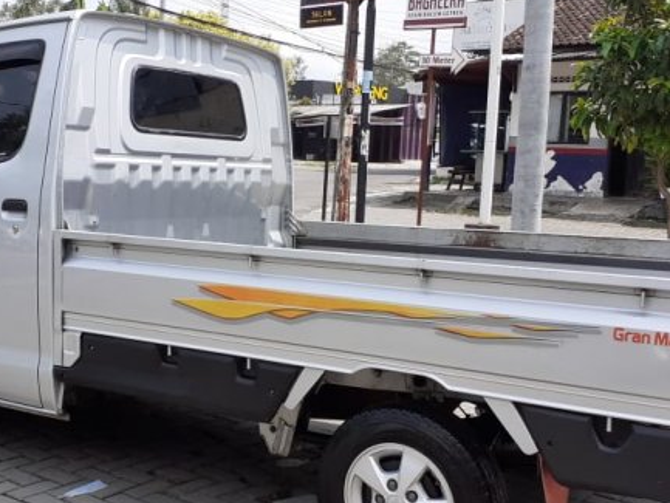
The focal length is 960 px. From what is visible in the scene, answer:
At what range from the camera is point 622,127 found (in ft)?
27.2

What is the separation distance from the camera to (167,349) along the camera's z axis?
13.5ft

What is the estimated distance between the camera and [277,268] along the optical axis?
12.5 feet

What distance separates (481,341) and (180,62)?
8.34 ft

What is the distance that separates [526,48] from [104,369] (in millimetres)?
5178

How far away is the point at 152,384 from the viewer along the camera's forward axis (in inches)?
164

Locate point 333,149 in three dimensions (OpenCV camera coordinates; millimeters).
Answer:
(-70, -3690, 34976)

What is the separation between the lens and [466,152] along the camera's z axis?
79.5ft

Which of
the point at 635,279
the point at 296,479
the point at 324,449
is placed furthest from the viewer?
the point at 296,479

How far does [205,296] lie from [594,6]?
22115mm

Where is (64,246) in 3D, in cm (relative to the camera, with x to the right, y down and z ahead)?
(-125, -2, 437)

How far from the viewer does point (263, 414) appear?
12.7ft

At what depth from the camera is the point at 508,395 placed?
3.34 m

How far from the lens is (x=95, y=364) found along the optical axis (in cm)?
431

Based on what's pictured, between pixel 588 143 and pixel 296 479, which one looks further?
pixel 588 143

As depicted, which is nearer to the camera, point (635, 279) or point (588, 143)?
point (635, 279)

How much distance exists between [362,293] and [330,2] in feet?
35.9

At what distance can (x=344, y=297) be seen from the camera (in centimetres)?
361

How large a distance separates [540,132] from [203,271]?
15.4ft

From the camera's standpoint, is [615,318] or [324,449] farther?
[324,449]

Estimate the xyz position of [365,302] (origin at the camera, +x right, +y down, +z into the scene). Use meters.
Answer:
(0.11, 0.19, 3.56)

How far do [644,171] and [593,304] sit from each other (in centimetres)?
1969

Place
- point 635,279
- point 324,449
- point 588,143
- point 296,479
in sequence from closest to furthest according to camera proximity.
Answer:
point 635,279
point 324,449
point 296,479
point 588,143
